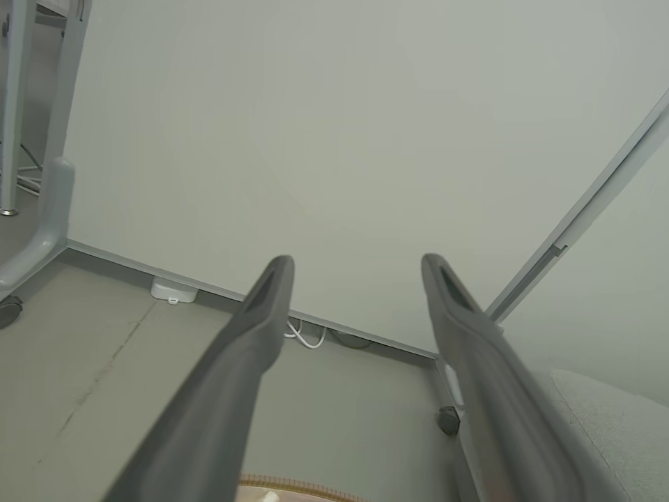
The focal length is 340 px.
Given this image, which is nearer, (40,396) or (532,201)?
(40,396)

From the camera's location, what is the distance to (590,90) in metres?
0.585

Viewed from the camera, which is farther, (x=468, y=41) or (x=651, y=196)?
(x=651, y=196)

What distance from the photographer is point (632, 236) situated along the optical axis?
2.447 feet

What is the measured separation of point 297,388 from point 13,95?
2.717 ft

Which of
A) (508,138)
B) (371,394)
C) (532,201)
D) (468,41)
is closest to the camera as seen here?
(468,41)

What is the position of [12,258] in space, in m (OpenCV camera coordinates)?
(-0.560, 0.013, 0.627)

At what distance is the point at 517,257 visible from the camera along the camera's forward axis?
0.775 m

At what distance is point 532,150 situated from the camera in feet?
2.113

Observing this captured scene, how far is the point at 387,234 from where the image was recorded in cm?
73.3

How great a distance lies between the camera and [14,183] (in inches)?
31.31

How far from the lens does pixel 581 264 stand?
0.790m

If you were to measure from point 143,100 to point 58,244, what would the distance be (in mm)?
340

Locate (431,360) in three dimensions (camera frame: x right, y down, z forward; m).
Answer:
(0.297, 0.335, 1.030)

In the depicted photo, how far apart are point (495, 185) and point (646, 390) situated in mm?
1025

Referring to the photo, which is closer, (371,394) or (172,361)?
(172,361)

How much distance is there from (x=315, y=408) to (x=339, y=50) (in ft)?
2.265

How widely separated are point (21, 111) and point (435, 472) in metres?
1.156

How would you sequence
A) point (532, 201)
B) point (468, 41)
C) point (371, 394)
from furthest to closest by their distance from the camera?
point (371, 394), point (532, 201), point (468, 41)

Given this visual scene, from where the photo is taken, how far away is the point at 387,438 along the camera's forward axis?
0.743 meters

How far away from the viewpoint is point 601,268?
31.32 inches

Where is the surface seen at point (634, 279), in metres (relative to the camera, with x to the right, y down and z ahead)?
(0.792, 0.076, 0.813)

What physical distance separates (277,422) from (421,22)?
2.507ft
